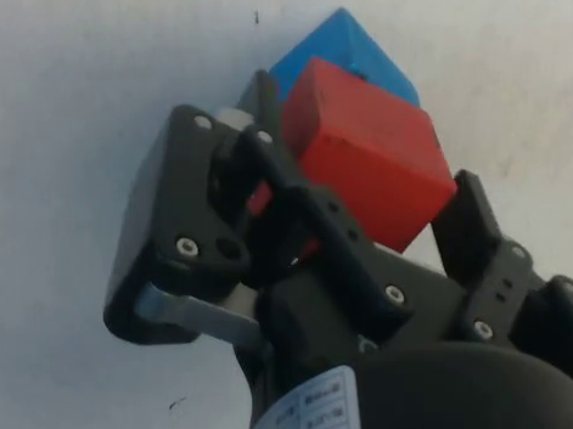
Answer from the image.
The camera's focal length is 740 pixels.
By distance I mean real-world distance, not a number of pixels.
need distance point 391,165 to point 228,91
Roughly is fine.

12 centimetres.

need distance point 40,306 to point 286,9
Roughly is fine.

21 centimetres.

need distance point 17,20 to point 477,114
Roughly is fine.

20 centimetres.

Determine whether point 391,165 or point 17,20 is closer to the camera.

Point 391,165.

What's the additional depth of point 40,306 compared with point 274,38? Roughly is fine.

9 centimetres.

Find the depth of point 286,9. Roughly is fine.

30 centimetres.

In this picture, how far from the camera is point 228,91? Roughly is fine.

32 centimetres.

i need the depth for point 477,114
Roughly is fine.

33 centimetres.

